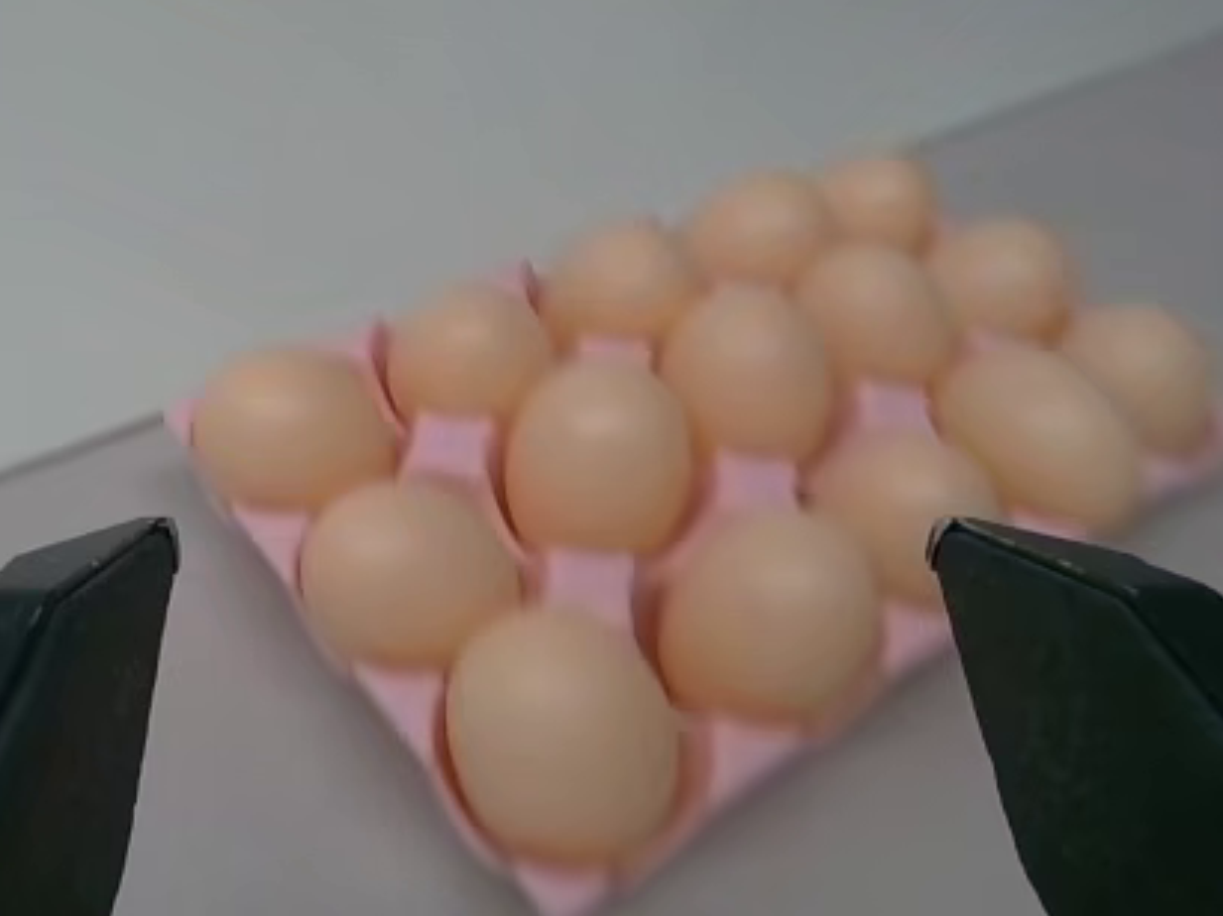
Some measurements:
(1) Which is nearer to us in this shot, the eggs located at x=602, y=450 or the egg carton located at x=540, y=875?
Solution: Of the eggs located at x=602, y=450 and the egg carton located at x=540, y=875, nearest the camera position is the egg carton.
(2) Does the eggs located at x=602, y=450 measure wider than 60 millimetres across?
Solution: no
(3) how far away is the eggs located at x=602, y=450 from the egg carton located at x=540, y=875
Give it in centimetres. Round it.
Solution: distance from the egg carton located at x=540, y=875 to the eggs located at x=602, y=450 is roughly 8 centimetres
